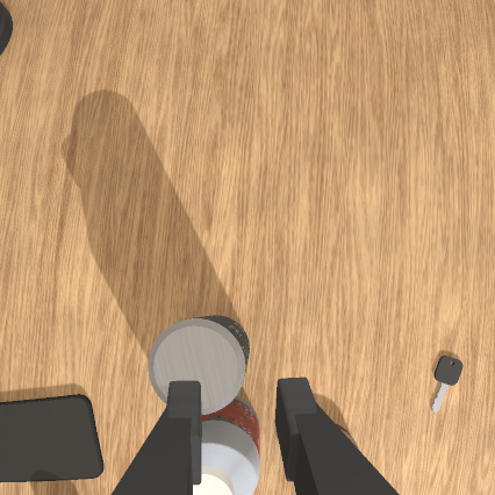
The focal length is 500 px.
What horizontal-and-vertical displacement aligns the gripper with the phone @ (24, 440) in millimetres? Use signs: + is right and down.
[-167, 181]
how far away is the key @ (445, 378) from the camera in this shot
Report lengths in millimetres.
365
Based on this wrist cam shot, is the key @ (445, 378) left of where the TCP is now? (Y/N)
N
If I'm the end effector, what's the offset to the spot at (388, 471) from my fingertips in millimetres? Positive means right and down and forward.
[140, 190, 168]
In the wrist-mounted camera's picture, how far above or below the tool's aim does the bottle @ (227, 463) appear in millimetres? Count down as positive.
92
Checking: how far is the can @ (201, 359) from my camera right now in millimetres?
258
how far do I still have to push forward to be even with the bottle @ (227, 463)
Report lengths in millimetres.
77
